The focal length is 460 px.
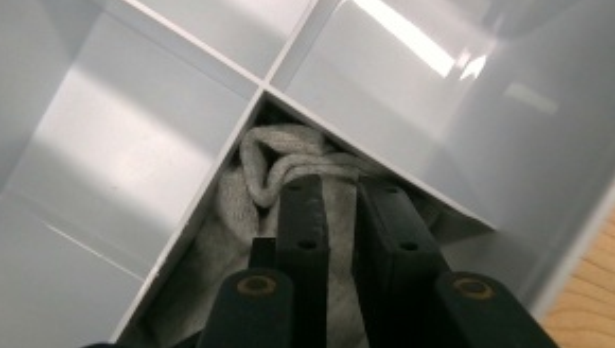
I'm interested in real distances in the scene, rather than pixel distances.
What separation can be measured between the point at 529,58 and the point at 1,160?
0.522 feet

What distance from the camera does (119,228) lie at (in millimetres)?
148

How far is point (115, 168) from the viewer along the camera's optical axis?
14.7 centimetres

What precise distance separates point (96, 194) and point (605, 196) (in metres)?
0.137

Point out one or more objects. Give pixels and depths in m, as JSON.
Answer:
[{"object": "grey sock", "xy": [297, 162], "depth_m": 0.114}]

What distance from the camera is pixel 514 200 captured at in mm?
101

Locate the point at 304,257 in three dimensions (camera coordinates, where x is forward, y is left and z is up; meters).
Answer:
(0.074, 0.001, -0.014)

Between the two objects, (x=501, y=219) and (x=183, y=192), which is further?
(x=183, y=192)

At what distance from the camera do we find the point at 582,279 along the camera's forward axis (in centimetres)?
16.1

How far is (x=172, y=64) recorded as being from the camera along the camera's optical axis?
14.7 cm

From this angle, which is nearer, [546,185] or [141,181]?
[546,185]

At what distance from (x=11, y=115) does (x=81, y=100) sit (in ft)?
0.070

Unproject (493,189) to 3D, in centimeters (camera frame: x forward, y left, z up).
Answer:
(11.2, -4.5, -0.4)

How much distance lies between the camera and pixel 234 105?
0.149 metres

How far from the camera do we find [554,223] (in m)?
0.085

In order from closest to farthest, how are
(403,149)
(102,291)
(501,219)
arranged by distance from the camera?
(501,219) < (102,291) < (403,149)

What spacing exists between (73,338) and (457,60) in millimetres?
139

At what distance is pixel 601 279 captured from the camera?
0.161 m
